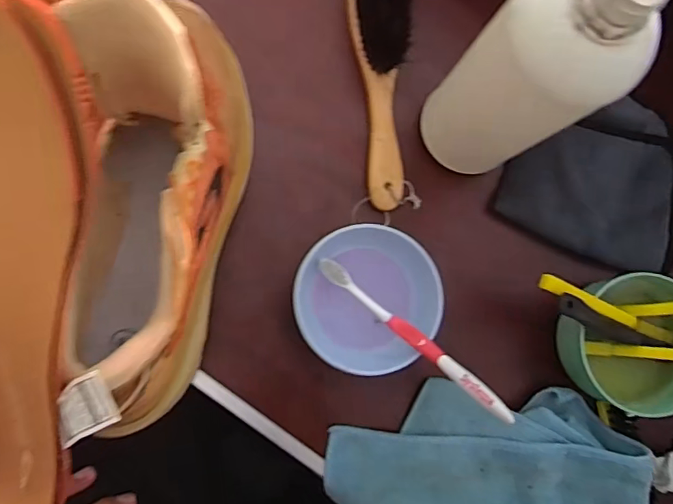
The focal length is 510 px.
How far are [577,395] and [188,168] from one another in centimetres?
36.8

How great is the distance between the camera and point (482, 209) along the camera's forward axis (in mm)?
474

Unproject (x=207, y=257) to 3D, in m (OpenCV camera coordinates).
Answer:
(-0.094, 0.004, 0.374)

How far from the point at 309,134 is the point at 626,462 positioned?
14.43 inches

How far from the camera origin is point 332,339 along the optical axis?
39.7 cm

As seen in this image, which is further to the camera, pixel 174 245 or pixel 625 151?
pixel 625 151

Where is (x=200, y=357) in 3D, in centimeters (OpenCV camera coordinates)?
(-10.9, 8.5, 41.1)

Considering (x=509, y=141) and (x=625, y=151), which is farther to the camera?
(x=625, y=151)

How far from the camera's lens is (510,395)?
0.459 metres

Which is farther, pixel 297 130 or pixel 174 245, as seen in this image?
pixel 297 130

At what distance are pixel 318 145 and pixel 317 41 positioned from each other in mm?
90

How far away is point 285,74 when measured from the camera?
1.499 feet

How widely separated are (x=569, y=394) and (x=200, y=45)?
0.404m

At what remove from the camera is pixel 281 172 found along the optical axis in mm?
453

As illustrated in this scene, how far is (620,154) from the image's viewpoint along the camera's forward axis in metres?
0.446

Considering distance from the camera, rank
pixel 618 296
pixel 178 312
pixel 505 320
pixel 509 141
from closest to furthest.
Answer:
1. pixel 178 312
2. pixel 509 141
3. pixel 618 296
4. pixel 505 320

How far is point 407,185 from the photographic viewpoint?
0.458m

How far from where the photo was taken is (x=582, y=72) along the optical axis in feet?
0.908

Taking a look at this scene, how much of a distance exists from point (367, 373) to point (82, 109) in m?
0.255

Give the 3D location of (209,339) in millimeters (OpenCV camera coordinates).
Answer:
(-104, 72, 418)

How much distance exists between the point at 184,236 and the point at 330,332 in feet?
0.457

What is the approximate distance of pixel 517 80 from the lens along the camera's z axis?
0.970 feet

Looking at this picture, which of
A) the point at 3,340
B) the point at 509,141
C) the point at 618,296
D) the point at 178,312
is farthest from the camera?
the point at 618,296
